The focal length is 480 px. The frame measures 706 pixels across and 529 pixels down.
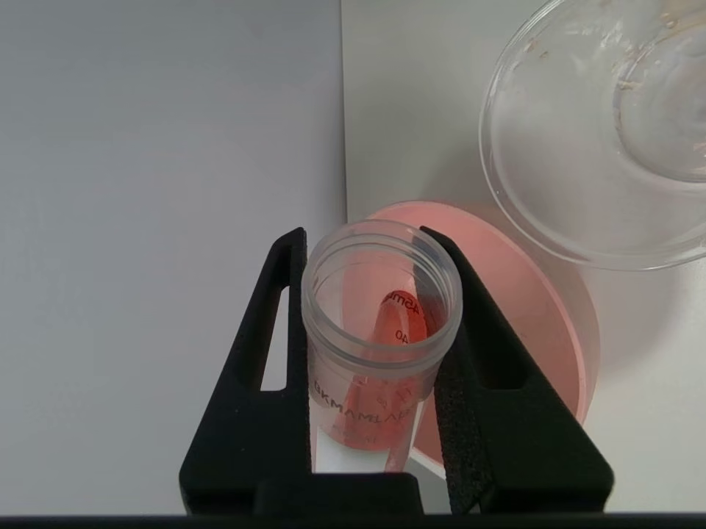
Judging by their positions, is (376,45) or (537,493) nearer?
(537,493)

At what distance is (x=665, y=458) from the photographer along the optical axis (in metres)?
0.26

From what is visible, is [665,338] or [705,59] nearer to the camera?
[705,59]

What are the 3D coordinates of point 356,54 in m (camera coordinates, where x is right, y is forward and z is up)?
(0.002, 0.321, 0.143)

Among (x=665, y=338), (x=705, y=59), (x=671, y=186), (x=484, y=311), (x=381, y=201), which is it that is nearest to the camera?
(x=484, y=311)

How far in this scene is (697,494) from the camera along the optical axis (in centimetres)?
25.8

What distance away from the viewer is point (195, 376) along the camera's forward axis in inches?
12.27

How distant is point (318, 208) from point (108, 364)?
17.5cm

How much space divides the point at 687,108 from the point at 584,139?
39 millimetres

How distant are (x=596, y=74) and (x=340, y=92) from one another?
0.571ft

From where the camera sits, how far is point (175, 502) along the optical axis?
32.3cm

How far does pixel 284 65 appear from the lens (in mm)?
300

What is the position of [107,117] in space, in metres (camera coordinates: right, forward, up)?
(-0.125, 0.233, 0.075)

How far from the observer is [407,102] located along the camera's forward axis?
0.31 meters

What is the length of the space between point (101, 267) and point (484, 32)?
24.4 cm

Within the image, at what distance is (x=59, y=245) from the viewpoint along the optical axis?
0.763ft

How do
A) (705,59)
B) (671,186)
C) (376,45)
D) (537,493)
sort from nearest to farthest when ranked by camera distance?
(537,493) < (705,59) < (671,186) < (376,45)

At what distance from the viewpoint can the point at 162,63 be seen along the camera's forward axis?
0.804ft

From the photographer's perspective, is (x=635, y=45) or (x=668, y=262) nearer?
(x=635, y=45)

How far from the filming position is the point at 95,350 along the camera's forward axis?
25.9 cm

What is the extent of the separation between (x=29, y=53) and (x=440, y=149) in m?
0.22

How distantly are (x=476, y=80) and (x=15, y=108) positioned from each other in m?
0.23

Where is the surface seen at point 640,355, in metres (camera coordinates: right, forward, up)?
(0.150, 0.258, -0.048)
